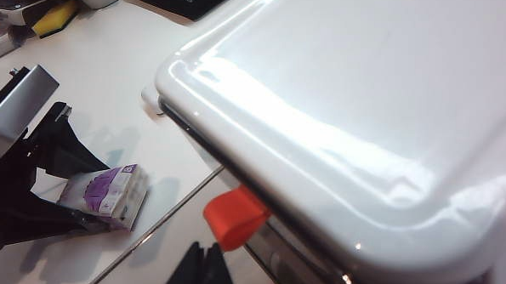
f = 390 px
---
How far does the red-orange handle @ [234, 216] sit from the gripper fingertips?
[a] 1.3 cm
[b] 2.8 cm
[b]
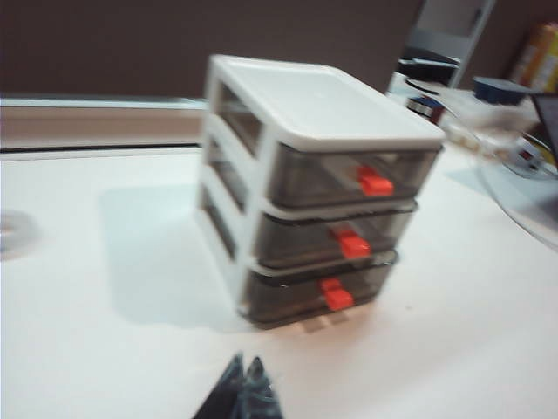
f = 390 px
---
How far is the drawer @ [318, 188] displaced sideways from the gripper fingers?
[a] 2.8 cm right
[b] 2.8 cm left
[a]
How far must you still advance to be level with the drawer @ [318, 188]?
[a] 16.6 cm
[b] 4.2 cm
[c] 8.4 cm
[a]
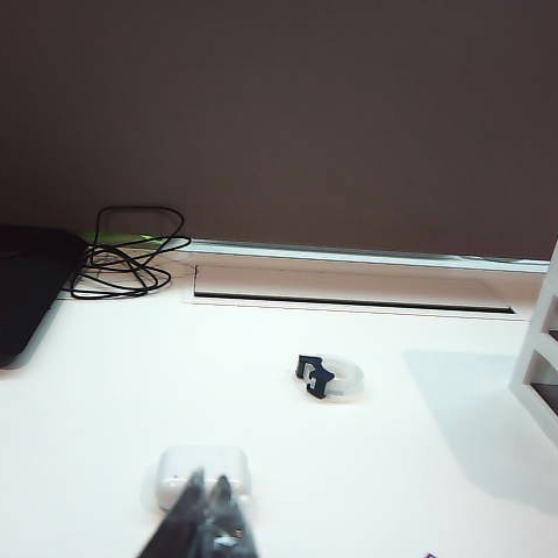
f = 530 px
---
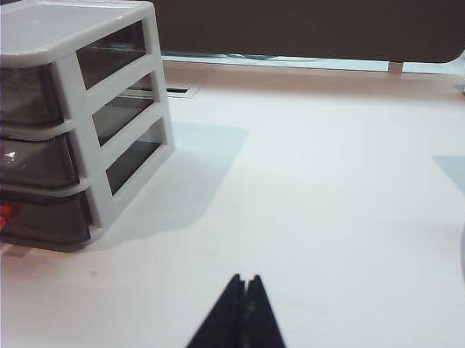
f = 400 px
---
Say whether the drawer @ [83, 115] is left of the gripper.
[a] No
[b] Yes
[b]
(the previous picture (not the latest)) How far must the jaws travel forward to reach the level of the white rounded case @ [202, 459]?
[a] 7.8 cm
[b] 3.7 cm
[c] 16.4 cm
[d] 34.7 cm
[c]
